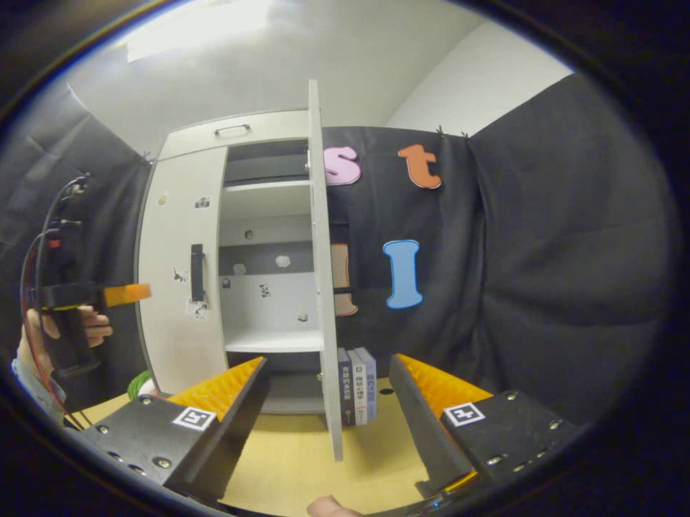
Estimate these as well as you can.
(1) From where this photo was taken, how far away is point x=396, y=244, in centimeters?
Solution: I'd estimate 91.0 cm.
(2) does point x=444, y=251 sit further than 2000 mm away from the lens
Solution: no
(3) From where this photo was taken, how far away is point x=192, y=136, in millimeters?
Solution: Roughly 469 mm from the viewpoint.
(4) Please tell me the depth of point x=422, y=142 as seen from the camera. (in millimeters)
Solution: Point x=422, y=142 sits about 1003 mm away.
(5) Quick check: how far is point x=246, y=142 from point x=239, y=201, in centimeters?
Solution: Roughly 19.5 cm.
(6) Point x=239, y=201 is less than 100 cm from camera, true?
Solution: yes
